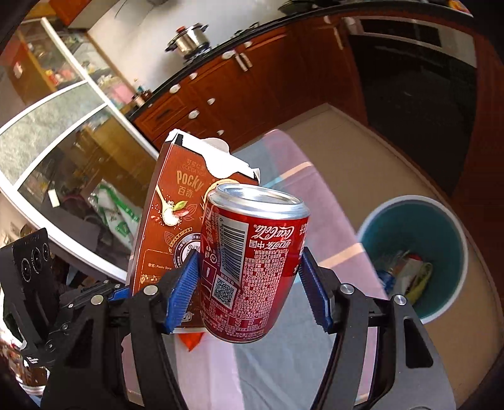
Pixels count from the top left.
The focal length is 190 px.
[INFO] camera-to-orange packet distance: 25.2 centimetres
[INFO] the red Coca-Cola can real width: 5.4 centimetres
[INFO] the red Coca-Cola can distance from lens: 8.8 centimetres
